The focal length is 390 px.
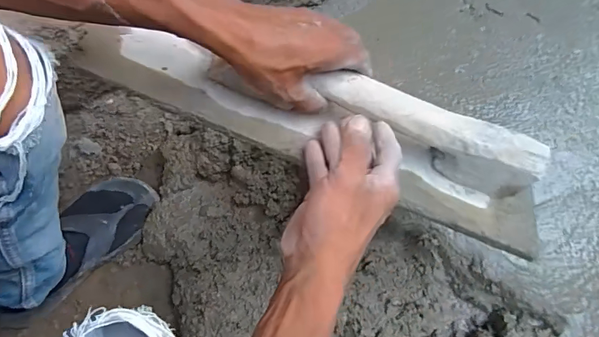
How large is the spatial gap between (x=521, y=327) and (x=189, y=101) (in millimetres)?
532

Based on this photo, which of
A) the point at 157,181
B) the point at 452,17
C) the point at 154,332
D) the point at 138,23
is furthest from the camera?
the point at 452,17

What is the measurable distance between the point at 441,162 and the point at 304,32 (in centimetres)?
19.7

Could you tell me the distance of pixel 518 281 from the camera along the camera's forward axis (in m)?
0.57

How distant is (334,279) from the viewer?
0.26 m

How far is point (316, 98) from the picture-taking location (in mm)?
360

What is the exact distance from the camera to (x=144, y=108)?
2.115 ft

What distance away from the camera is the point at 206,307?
541 mm

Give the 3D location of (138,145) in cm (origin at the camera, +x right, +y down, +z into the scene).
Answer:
(-26.7, -3.8, 64.8)

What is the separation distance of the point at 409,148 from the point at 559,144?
1.217 ft

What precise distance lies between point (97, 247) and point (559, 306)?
2.145ft

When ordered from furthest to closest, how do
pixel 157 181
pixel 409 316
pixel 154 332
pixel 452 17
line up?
1. pixel 452 17
2. pixel 157 181
3. pixel 409 316
4. pixel 154 332

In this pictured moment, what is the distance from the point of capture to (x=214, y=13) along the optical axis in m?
0.29

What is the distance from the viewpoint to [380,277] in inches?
23.54

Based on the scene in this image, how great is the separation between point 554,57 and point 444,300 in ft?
1.54

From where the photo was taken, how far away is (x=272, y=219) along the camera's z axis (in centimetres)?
61.9

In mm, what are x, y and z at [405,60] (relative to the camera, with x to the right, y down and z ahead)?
(184, -186, 686)

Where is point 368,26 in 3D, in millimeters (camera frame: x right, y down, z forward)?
(121, -250, 696)

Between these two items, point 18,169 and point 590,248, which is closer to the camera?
point 18,169

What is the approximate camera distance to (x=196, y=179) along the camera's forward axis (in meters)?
0.63

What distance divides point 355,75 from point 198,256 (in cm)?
35.8

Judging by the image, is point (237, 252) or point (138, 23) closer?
point (138, 23)
